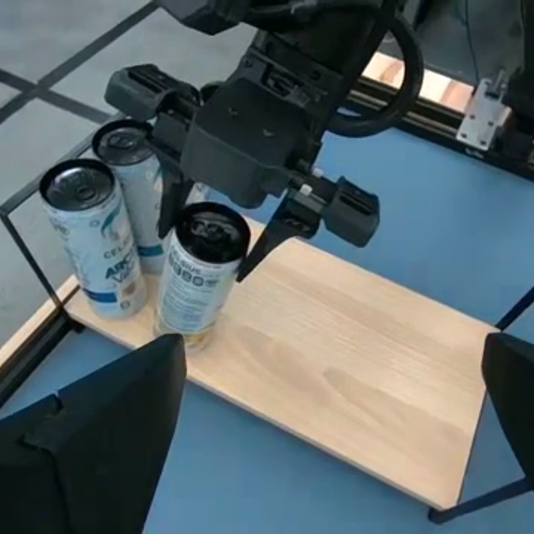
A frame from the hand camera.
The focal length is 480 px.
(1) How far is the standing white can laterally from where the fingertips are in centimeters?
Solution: Left by 7.6cm.
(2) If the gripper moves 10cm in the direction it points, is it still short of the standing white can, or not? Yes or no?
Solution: Yes.
